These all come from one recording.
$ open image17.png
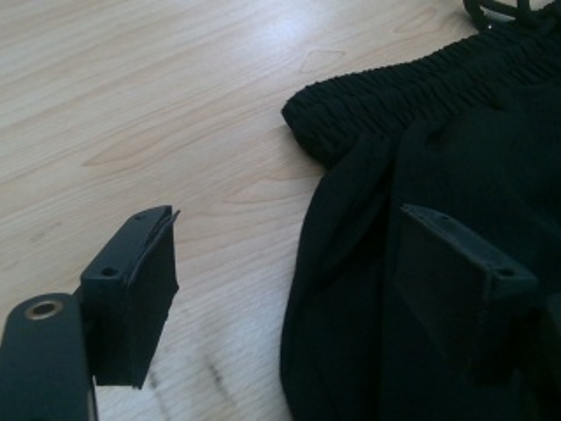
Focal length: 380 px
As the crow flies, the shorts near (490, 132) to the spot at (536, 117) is 1.2 inches.
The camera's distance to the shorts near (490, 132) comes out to 7.2 inches.
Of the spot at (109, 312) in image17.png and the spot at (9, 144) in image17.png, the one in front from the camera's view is the spot at (109, 312) in image17.png.
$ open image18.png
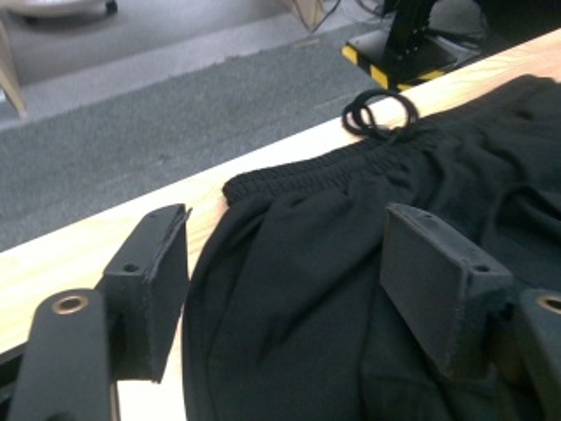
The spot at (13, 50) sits 53.0 inches from the camera.
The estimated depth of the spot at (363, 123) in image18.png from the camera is 13.8 inches.
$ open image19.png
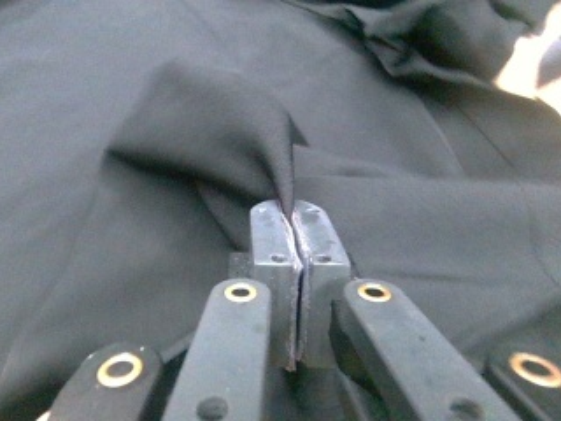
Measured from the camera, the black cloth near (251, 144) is 5.3 inches away.
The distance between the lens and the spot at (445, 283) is 6.1 inches.
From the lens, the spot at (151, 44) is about 8.7 inches away.
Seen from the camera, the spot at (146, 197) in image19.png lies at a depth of 6.6 inches.
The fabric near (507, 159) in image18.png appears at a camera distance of 12.5 inches.
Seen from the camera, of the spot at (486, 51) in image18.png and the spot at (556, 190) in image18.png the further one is the spot at (486, 51) in image18.png.
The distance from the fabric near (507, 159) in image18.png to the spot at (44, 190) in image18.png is 42.8 inches.
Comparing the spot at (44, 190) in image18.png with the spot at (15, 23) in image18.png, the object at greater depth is the spot at (15, 23) in image18.png.
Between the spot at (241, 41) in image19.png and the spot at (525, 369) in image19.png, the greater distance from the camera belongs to the spot at (241, 41) in image19.png.
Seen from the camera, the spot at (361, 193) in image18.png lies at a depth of 11.3 inches.
